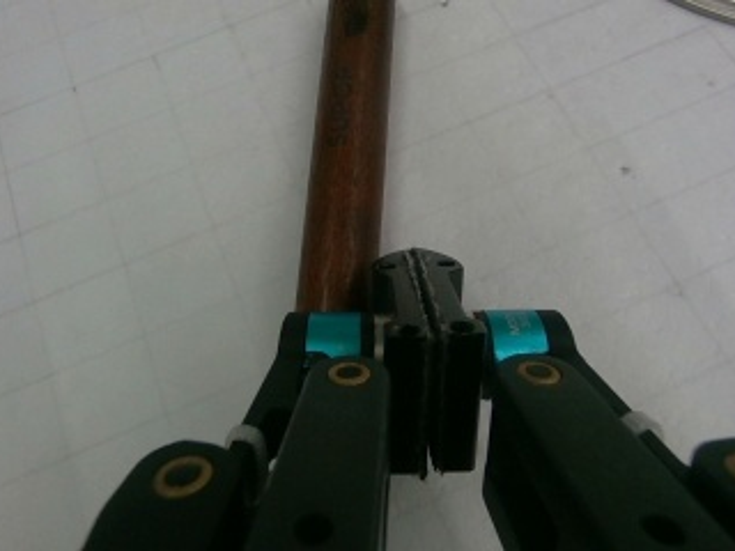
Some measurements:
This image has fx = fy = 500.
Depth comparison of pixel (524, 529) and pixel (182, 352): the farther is pixel (182, 352).
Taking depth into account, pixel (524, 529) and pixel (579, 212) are 8.0 cm apart.
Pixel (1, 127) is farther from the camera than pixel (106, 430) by 2.6 cm.
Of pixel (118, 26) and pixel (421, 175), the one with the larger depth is pixel (118, 26).
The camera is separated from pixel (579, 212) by 12.0 cm.
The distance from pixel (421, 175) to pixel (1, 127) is 11.8 cm.
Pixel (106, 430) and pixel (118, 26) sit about 11.6 cm from each other.
